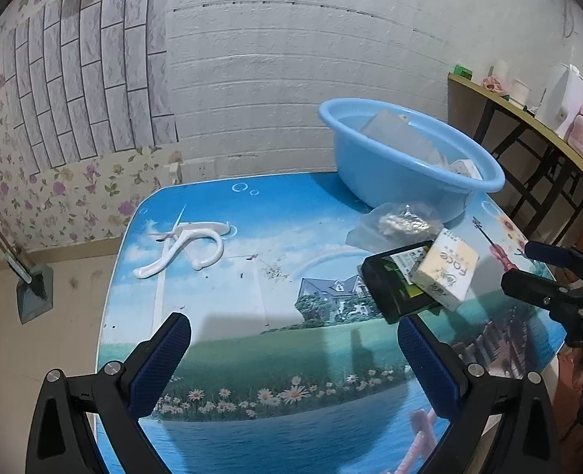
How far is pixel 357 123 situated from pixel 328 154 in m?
0.459

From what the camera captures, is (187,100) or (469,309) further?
(187,100)

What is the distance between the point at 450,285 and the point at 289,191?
0.694 ft

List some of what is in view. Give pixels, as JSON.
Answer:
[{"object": "side table", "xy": [534, 127]}]

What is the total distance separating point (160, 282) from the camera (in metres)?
0.197

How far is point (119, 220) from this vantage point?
30.69 inches

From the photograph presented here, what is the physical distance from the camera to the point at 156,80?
491 millimetres

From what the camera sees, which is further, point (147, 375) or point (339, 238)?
point (339, 238)

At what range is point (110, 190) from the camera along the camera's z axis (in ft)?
2.243

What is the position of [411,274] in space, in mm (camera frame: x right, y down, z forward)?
(100, 31, 188)

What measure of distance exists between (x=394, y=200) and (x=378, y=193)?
19mm

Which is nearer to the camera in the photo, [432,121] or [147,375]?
[147,375]

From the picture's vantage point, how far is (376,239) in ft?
0.742

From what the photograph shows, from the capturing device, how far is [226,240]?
0.783 ft

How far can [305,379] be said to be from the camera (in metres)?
0.149

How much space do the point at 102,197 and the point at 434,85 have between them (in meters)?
1.236

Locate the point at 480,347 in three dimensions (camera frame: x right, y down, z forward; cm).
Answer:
(17.2, 9.9, 15.9)

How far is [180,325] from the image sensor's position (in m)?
0.093
